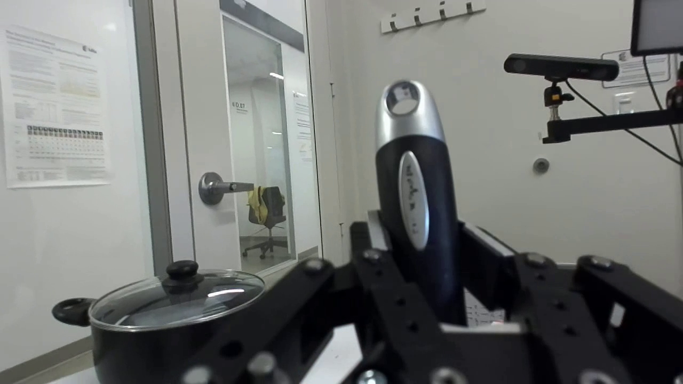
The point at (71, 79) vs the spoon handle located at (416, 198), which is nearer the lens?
The spoon handle located at (416, 198).
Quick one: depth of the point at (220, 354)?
Approx. 0.3 feet.
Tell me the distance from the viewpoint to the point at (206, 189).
Approx. 3.5 feet.
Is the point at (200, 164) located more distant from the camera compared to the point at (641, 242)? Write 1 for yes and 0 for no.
0
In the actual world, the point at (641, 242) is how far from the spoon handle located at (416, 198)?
Approx. 5.8 feet.
